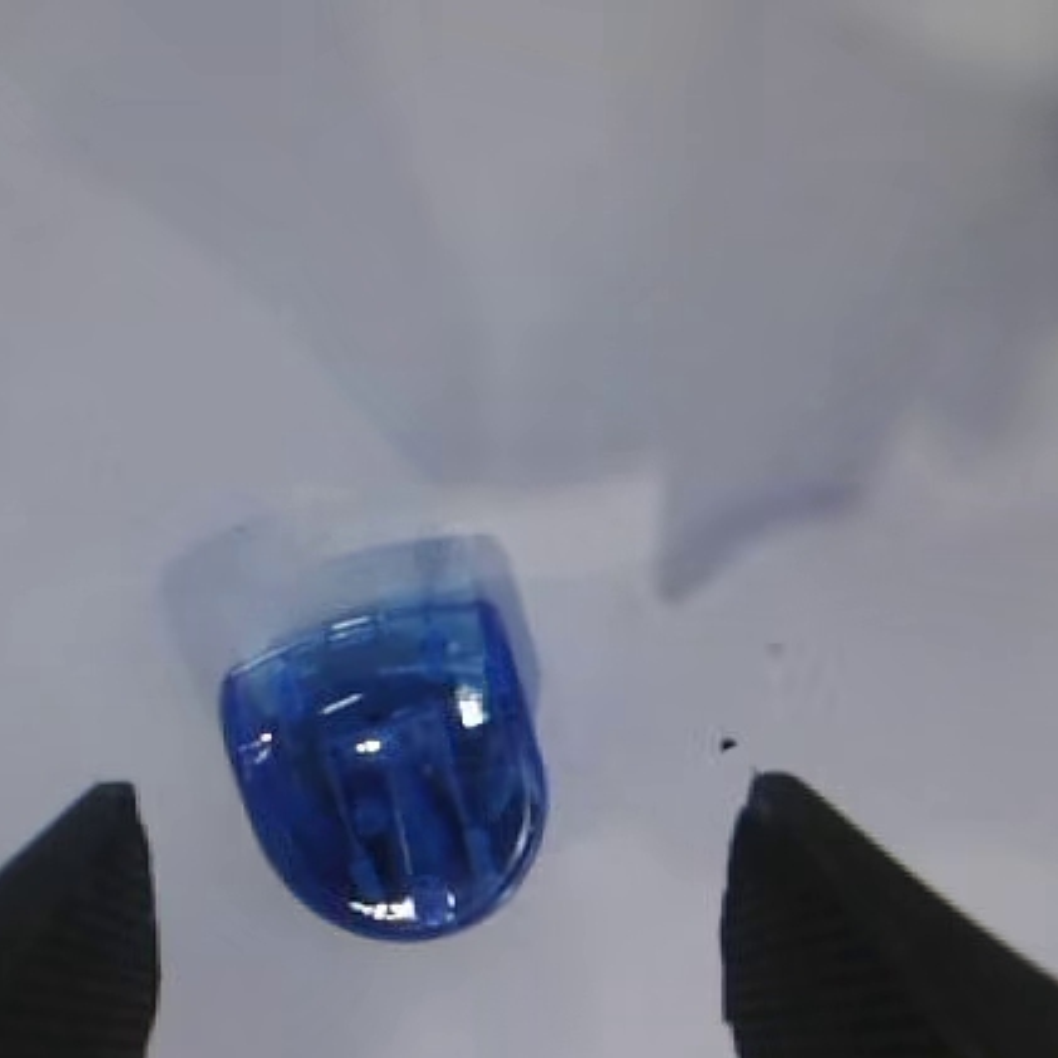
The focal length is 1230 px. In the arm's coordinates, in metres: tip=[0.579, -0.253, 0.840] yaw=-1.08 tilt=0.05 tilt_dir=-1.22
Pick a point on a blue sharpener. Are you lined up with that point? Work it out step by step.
Blue sharpener: at (388, 777)
Where the gripper would land: (418, 663)
Error right in the image ≈ -0.004 m
Error up in the image ≈ -0.014 m
Image right, in the arm's axes = (cos(yaw), sin(yaw)) = (cos(-1.08), sin(-1.08)) = (0.471, -0.882)
Image up, in the arm's axes = (-sin(yaw), cos(yaw)) = (0.882, 0.471)
Move = error right × image right + error up × image up = -0.004 × (0.471, -0.882) + (-0.014) × (0.882, 0.471) = (-0.014, -0.003) m
Goal = tip + move = (0.579, -0.253) + (-0.014, -0.003) = (0.565, -0.256) m
Distance to move = √((-0.014)² + (-0.003)²) = 0.014 m
Lined up (within 0.02 m)? 0.014 < 0.02, so yes
